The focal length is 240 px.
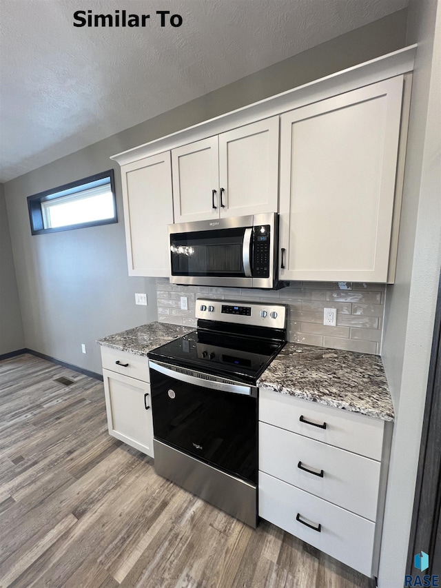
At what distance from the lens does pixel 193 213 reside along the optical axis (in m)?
1.59

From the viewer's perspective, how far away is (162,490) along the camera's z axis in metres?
1.58

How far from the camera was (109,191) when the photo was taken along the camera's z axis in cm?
259

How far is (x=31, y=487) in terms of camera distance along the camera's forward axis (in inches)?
63.7

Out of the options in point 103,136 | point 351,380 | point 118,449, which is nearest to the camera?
point 351,380

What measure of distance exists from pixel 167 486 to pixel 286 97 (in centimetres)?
239

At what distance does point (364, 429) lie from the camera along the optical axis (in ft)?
3.14

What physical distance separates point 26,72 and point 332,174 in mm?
1992

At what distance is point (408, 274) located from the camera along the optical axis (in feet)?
2.80

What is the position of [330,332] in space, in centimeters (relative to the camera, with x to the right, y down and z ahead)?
(69, 24, 150)

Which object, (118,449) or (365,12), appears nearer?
(365,12)

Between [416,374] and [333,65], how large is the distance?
1.65 m

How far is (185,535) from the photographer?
4.29 ft

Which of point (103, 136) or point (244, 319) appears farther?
point (103, 136)

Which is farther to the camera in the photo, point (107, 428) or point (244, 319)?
point (107, 428)

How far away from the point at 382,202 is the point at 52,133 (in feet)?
9.30

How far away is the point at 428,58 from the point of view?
75 centimetres

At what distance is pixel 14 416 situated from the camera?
7.83 feet

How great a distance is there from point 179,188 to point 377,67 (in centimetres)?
114

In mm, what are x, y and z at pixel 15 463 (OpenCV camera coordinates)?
(-1555, 1285, 1819)

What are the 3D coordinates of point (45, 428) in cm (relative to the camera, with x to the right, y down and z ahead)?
(-160, 123, 220)

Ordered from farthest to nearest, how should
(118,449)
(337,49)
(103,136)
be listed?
(103,136)
(118,449)
(337,49)

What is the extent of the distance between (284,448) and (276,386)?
1.08 feet
